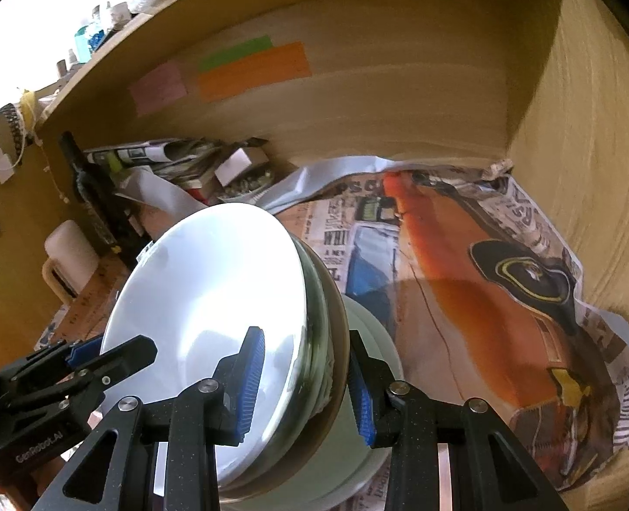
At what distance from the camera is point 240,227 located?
0.14 m

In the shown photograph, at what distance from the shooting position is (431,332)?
0.21 m

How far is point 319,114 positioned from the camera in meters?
0.40

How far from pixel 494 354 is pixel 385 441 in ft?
0.55

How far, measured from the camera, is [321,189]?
43.6 cm

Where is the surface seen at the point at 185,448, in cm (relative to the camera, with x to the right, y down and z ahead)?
(-3.1, 4.7, 4.7)

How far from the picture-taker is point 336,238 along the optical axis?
0.34 m

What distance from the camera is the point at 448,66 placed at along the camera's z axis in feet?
0.96

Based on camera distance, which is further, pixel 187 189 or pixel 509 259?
pixel 187 189

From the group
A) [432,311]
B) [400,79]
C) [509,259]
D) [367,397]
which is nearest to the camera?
[367,397]

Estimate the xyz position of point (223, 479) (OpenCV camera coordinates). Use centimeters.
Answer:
(-2.9, 7.5, 6.3)

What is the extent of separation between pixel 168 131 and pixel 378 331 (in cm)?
53.8

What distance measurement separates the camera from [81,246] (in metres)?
0.34

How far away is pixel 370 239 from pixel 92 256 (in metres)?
0.47

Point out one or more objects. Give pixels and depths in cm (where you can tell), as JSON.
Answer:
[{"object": "cream mug", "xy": [68, 256], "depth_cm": 31.3}, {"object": "clear glass dish", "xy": [318, 312]}, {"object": "pale green plate", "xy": [373, 338], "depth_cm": 18.3}]

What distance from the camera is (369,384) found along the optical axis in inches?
3.15

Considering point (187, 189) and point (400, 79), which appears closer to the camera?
point (400, 79)

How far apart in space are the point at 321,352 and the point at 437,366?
14.0cm
